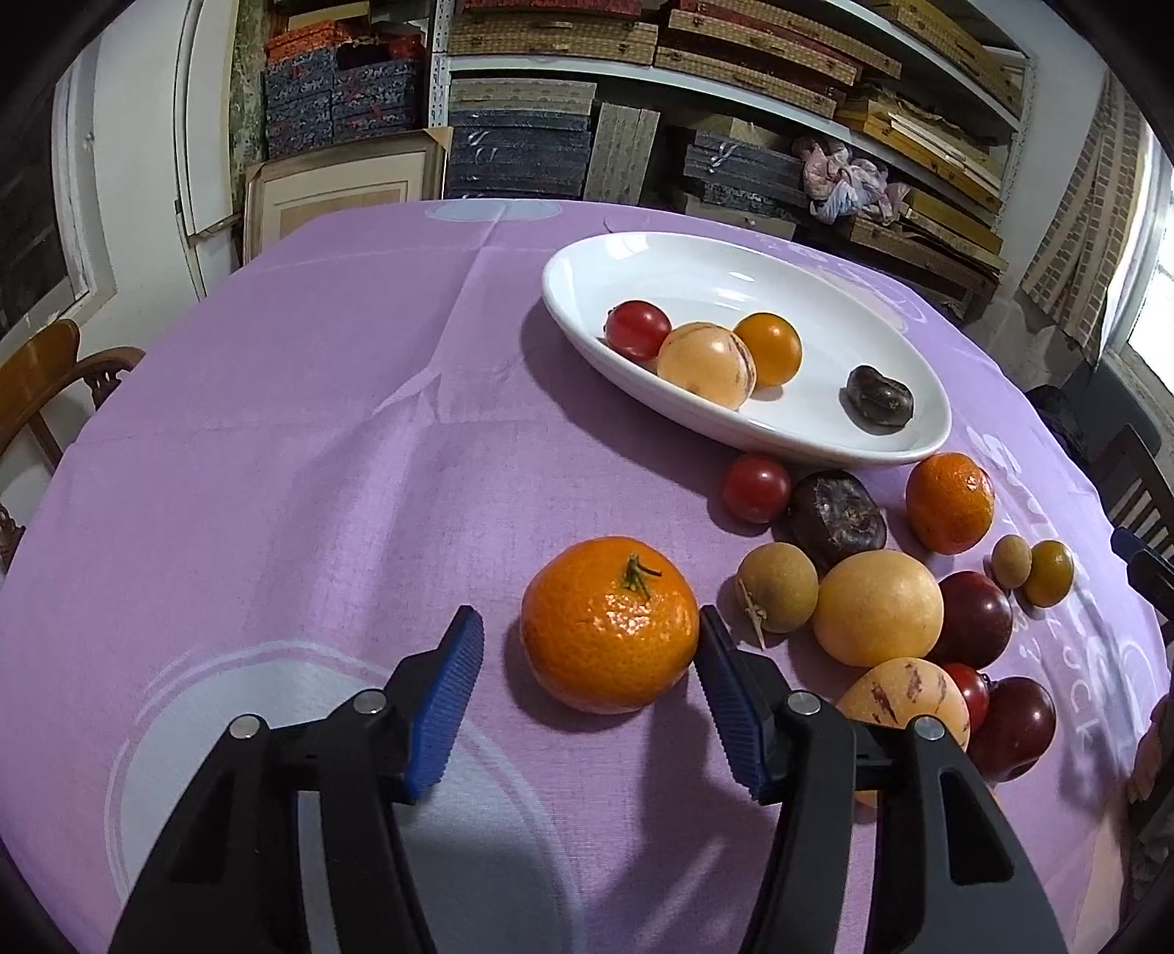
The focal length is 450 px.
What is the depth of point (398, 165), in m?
0.871
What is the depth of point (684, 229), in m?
0.475
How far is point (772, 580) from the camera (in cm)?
13.0
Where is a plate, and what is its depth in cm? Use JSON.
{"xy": [698, 279], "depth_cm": 30.8}
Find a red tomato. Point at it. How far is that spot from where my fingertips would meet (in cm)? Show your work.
Where the fingertips would meet: pixel (588, 616), depth ≈ 13.1 cm
Red tomato: pixel (756, 488), depth ≈ 15.7 cm
Ahead = object depth − fingertip depth = 15.7 − 13.1 = 2.6 cm
Right of the fingertips ≈ 6.1 cm
Down from the fingertips ≈ -3.9 cm
Straight-line distance = √(ahead² + right² + down²) = √(2.6² + 6.1² + (-3.9)²) = 7.7 cm
